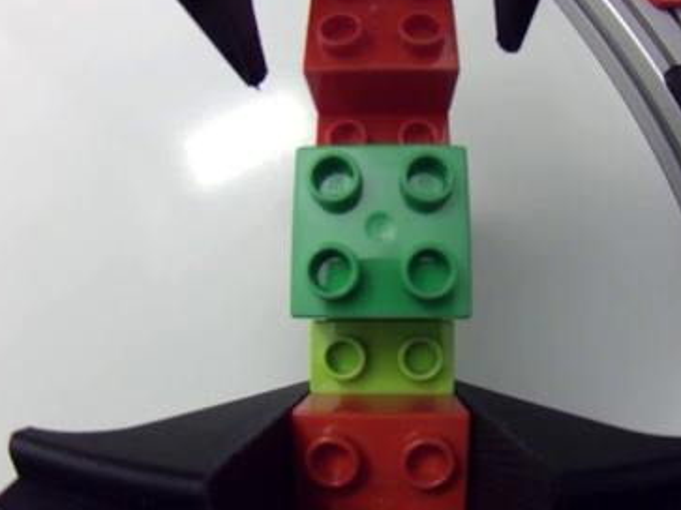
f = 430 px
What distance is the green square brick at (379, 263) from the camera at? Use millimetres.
77
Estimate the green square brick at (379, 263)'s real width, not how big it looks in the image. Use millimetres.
32
